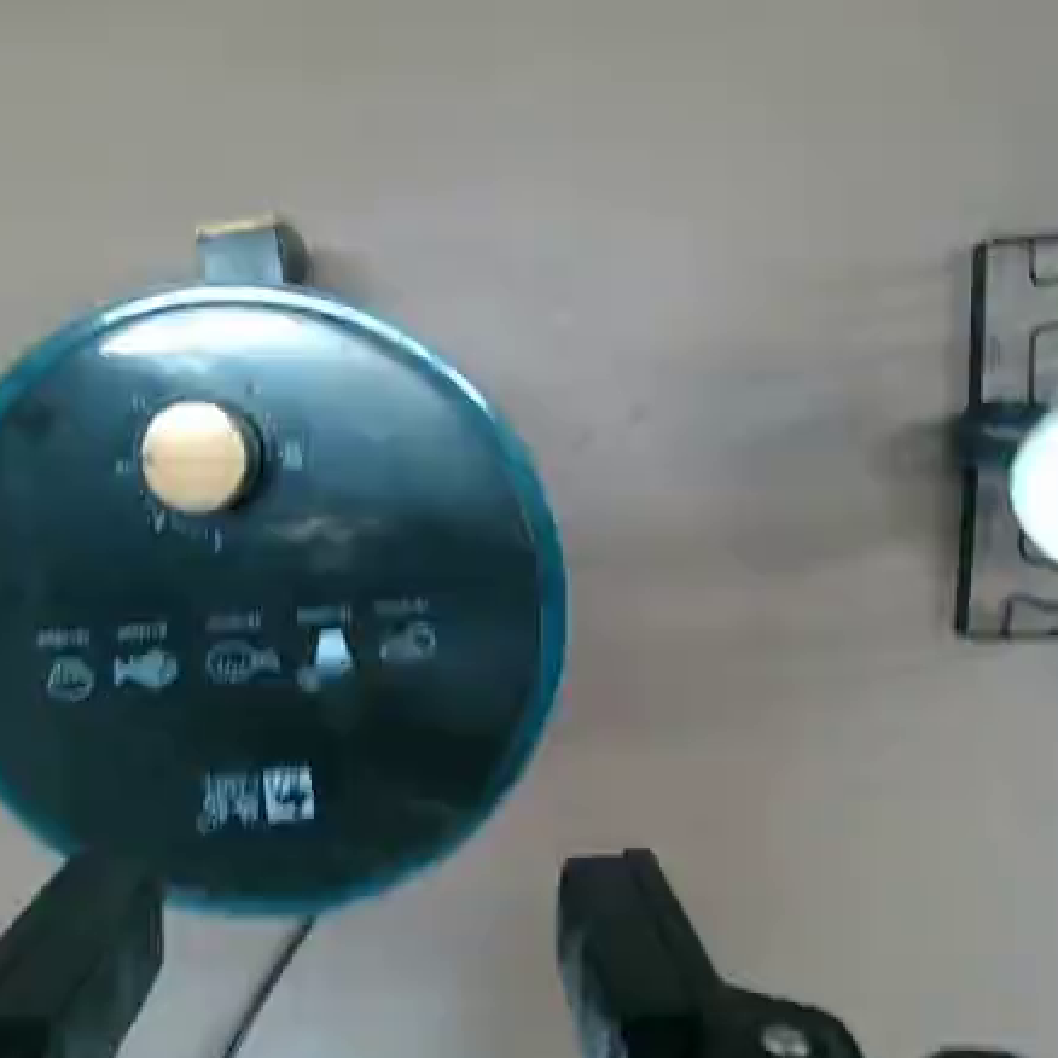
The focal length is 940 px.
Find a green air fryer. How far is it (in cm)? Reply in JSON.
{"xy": [240, 597], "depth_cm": 29.7}
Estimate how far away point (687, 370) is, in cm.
53.5
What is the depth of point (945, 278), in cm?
52.2
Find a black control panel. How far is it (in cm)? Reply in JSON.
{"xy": [250, 643], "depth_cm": 30.0}
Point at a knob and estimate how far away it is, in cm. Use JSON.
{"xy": [199, 455], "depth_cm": 27.0}
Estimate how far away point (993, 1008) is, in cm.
60.0
